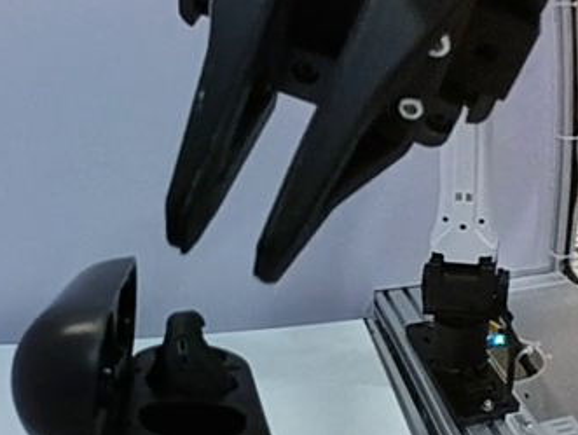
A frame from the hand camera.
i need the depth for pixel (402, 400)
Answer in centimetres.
59.5 centimetres
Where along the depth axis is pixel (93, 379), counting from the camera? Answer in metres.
0.073 metres
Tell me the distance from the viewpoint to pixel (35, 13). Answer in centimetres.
67.2 centimetres
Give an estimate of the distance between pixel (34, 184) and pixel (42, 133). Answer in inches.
2.8 inches
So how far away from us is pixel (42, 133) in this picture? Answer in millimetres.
716 millimetres
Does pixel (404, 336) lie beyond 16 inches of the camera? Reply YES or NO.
YES
